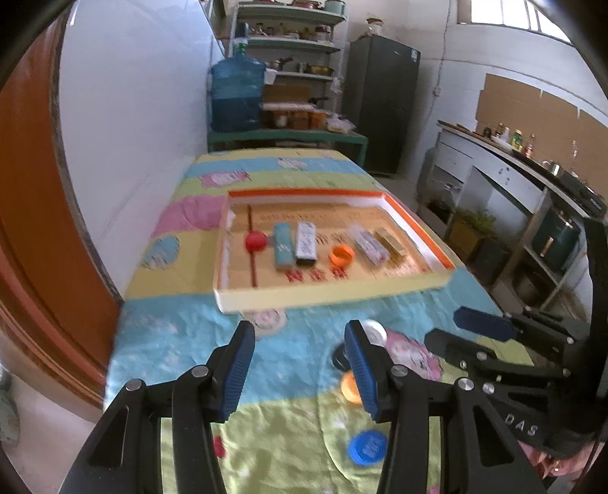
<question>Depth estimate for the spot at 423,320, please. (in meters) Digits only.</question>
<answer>0.24</answer>
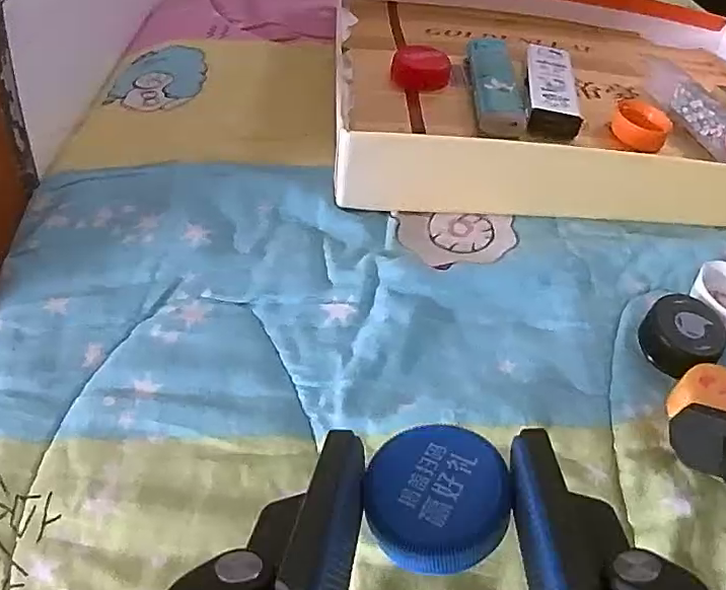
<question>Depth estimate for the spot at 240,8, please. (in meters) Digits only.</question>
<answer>0.37</answer>
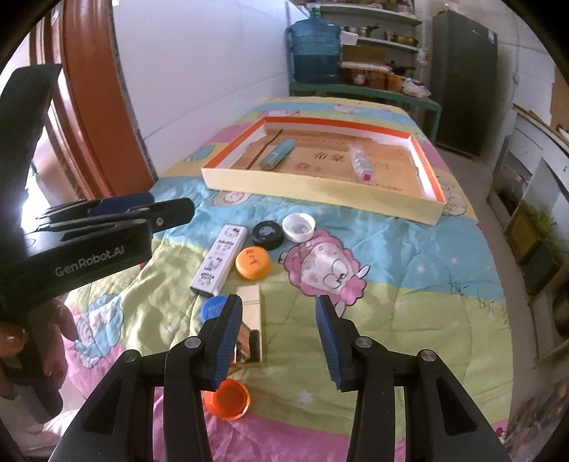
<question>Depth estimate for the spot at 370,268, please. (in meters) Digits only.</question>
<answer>0.18</answer>
